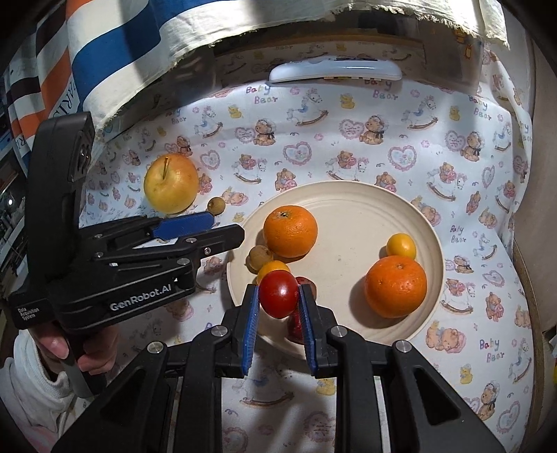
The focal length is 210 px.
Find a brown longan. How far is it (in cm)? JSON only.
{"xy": [259, 257], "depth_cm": 18.6}
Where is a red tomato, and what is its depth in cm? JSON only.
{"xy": [279, 293], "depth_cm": 11.0}
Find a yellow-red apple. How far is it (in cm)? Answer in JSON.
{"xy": [171, 183], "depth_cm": 25.4}
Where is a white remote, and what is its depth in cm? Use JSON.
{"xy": [336, 70], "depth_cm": 15.7}
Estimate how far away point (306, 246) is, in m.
0.185
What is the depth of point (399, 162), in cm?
21.7
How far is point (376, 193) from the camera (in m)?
0.218
